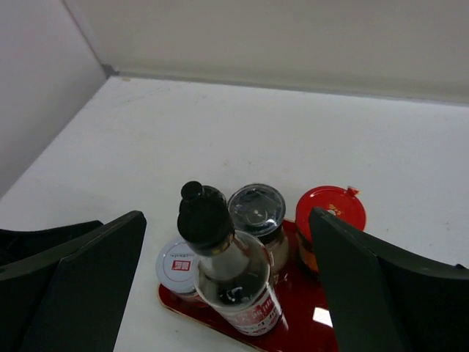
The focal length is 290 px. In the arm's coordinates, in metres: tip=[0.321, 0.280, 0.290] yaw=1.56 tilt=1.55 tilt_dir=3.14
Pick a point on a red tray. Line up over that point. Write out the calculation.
Red tray: at (297, 333)
Going straight down, the gripper lands at: (255, 283)
Offset right in the image: about 0.025 m
Offset up in the image: about -0.008 m
Image right, in the arm's axes = (cos(yaw), sin(yaw)) = (cos(1.56), sin(1.56)) = (0.011, 1.000)
Image up, in the arm's axes = (-sin(yaw), cos(yaw)) = (-1.000, 0.011)
Move = offset right * image right + offset up * image up = 0.025 * (0.011, 1.000) + (-0.008) * (-1.000, 0.011) = (0.008, 0.025) m
Goal = tip + move = (0.321, 0.280) + (0.008, 0.025) = (0.329, 0.305) m
Length of the move = sqrt(0.008^2 + 0.025^2) = 0.026 m
Already lined up (within 0.02 m)? 0.026 >= 0.02, so no
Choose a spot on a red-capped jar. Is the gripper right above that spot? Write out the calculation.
Red-capped jar: at (339, 201)
Going straight down, the gripper lands at: (255, 283)
Offset right in the image: about 0.083 m
Offset up in the image: about 0.079 m
Image right, in the arm's axes = (cos(yaw), sin(yaw)) = (cos(1.56), sin(1.56)) = (0.011, 1.000)
Image up, in the arm's axes = (-sin(yaw), cos(yaw)) = (-1.000, 0.011)
Move = offset right * image right + offset up * image up = 0.083 * (0.011, 1.000) + 0.079 * (-1.000, 0.011) = (-0.078, 0.084) m
Goal = tip + move = (0.321, 0.280) + (-0.078, 0.084) = (0.243, 0.364) m
Length of the move = sqrt((-0.078)^2 + 0.084^2) = 0.115 m
Lined up (within 0.02 m)? 0.115 >= 0.02, so no
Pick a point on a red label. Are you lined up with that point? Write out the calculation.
Red label: at (179, 265)
Going straight down, the gripper lands at: (255, 283)
Offset right in the image: about -0.091 m
Offset up in the image: about 0.046 m
Image right, in the arm's axes = (cos(yaw), sin(yaw)) = (cos(1.56), sin(1.56)) = (0.011, 1.000)
Image up, in the arm's axes = (-sin(yaw), cos(yaw)) = (-1.000, 0.011)
Move = offset right * image right + offset up * image up = -0.091 * (0.011, 1.000) + 0.046 * (-1.000, 0.011) = (-0.047, -0.090) m
Goal = tip + move = (0.321, 0.280) + (-0.047, -0.090) = (0.274, 0.190) m
Length of the move = sqrt((-0.047)^2 + (-0.090)^2) = 0.102 m
Lined up (within 0.02 m)? 0.102 >= 0.02, so no
